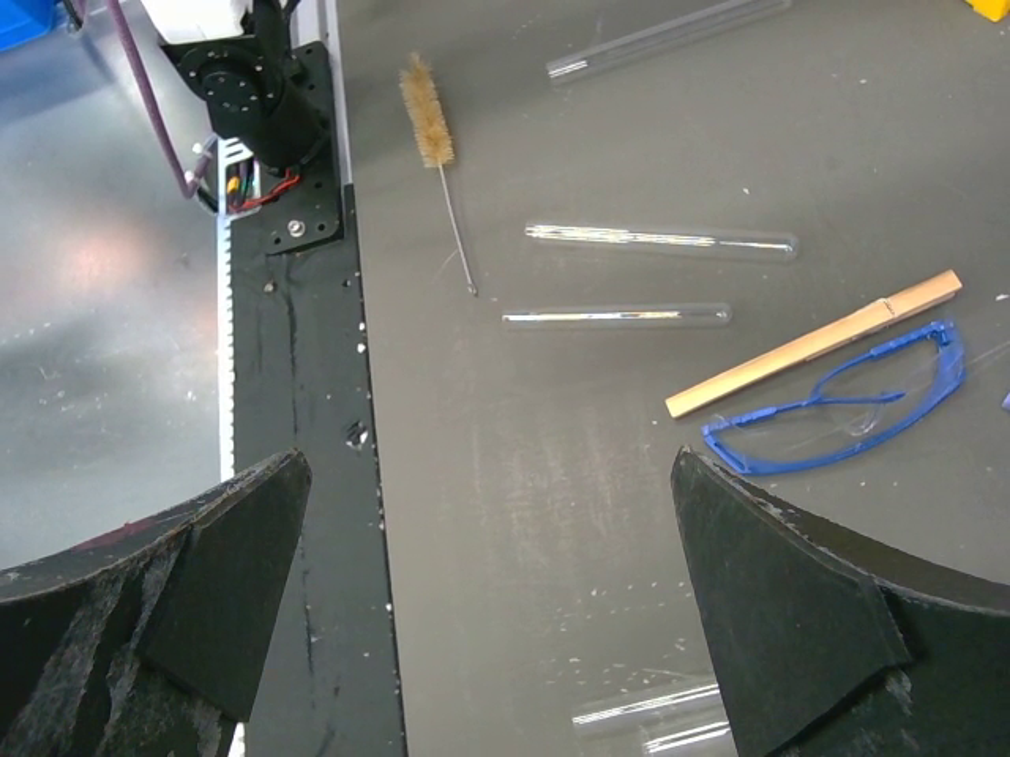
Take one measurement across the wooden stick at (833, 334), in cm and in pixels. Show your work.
Real size ~ 17.8 cm
Edge pixels: (668, 406), (959, 280)
Apparent size = sqrt((959 - 668)**2 + (406 - 280)**2) = 317 px
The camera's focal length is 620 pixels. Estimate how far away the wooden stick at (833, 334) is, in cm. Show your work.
Distance = focal length * real size / apparent size = 620 * 17.8 / 317 = 34.8 cm
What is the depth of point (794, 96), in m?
0.419
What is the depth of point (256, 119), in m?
0.444
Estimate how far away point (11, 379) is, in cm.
54.9
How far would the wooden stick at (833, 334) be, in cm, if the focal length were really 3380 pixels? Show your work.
Distance = focal length * real size / apparent size = 3380 * 17.8 / 317 = 189.8 cm
